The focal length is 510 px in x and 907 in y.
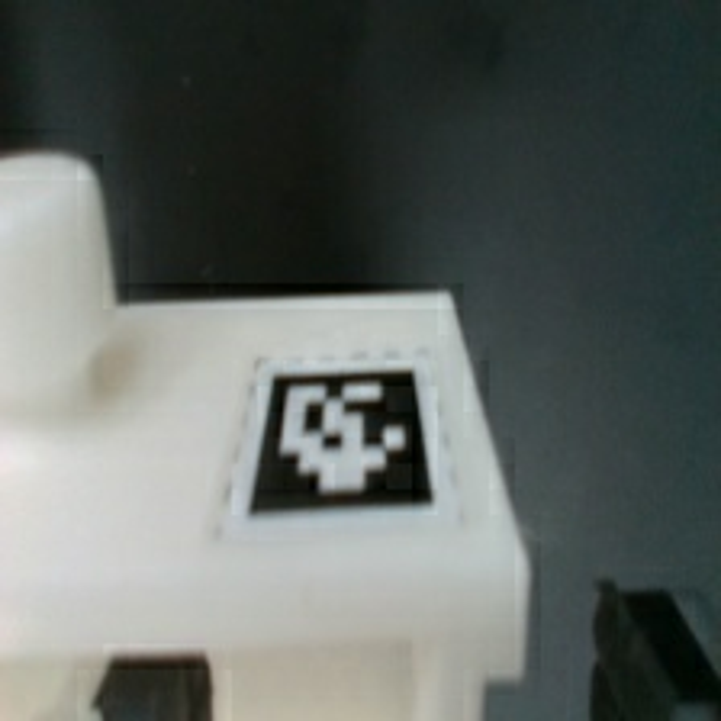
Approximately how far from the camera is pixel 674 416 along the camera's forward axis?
0.147 metres

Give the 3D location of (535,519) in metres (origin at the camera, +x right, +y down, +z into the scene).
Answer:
(0.052, 0.028, 0.154)

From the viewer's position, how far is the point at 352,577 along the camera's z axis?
0.164 feet

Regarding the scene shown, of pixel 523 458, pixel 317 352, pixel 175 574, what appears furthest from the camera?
pixel 523 458

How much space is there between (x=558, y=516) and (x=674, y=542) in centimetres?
3.7

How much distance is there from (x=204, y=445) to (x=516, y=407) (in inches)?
4.13

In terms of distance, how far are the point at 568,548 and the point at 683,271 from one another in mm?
55

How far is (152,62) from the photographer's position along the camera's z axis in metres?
0.123

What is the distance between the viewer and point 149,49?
12.3cm

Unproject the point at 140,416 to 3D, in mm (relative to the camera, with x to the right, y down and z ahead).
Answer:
(-29, 5, 66)

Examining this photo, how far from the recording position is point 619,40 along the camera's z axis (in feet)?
0.405

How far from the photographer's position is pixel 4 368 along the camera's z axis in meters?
0.056

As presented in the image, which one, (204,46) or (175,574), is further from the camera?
(204,46)

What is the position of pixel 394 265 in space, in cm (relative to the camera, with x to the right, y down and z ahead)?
(0.8, -1.3, 13.6)

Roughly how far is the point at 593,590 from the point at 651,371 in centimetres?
4.3

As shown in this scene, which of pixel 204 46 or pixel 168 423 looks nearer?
pixel 168 423

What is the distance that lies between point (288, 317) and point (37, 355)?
35 millimetres

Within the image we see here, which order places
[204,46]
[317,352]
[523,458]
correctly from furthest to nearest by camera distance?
[523,458]
[204,46]
[317,352]

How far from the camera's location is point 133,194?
131mm

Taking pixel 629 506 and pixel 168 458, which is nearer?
pixel 168 458

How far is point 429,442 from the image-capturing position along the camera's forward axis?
0.202ft

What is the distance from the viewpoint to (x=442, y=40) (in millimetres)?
123

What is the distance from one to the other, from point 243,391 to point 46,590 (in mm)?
27
